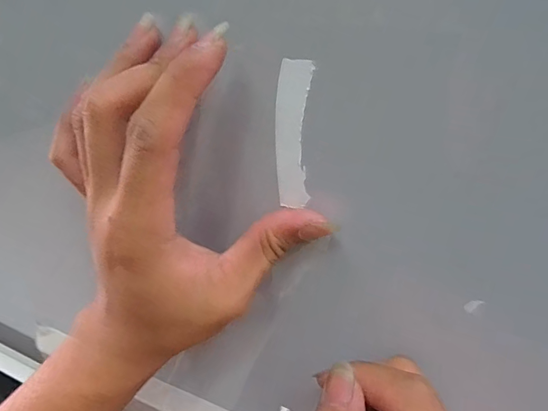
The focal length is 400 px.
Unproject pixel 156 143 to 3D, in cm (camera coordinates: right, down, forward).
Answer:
(-4.4, -2.3, 15.0)

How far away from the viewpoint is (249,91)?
0.586 ft

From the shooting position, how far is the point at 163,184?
0.526 ft

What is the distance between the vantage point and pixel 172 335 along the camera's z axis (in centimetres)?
19.5

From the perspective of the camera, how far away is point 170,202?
16.7 cm

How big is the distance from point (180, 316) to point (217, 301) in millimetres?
18

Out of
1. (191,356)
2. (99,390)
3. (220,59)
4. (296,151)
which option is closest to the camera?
(220,59)

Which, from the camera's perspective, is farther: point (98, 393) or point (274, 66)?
point (98, 393)

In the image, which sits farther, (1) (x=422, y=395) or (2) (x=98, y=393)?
(2) (x=98, y=393)

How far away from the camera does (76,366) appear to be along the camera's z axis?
0.210 meters

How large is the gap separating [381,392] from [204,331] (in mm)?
86

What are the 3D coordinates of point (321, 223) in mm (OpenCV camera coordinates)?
(21, 8, 181)

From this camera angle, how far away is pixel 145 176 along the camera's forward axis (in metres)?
0.155

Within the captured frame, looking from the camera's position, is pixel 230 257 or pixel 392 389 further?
pixel 230 257

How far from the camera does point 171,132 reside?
0.152 meters

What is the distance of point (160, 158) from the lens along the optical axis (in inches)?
6.05

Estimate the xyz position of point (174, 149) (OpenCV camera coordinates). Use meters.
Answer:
(-0.039, -0.022, 0.157)

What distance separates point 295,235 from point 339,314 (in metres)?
0.459

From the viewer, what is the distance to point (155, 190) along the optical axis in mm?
159

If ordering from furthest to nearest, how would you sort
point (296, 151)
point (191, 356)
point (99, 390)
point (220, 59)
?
point (191, 356), point (99, 390), point (296, 151), point (220, 59)

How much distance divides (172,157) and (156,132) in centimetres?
1.3

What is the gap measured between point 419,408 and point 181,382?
7.94 inches
